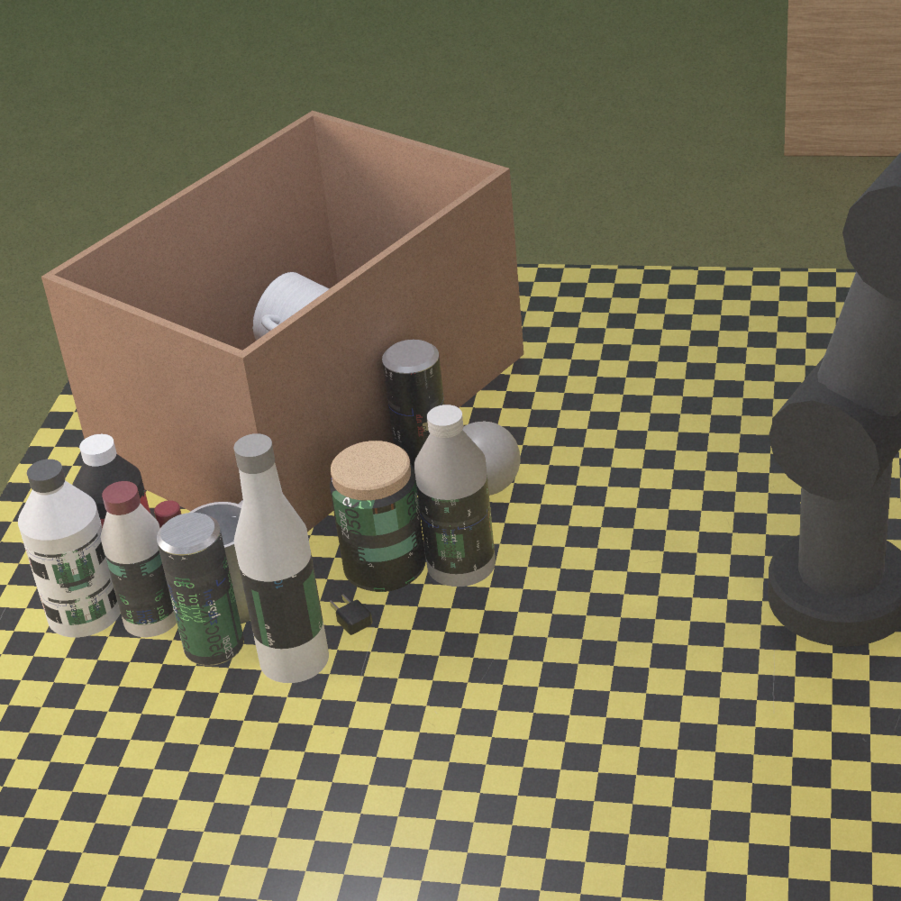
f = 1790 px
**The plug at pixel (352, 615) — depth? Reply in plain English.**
I'd say 5.1 feet.

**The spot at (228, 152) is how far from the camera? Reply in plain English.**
It's roughly 12.1 feet from the lens.

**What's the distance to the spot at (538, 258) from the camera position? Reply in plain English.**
10.7 feet or so.

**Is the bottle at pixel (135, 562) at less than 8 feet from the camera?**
Yes.

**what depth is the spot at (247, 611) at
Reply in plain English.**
About 5.2 feet from the camera.

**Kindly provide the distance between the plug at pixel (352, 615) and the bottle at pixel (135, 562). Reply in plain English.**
Around 0.6 feet.

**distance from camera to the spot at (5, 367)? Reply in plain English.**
The camera is 10.2 feet from the spot at (5, 367).

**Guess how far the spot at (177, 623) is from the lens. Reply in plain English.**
Estimated at 5.0 feet.

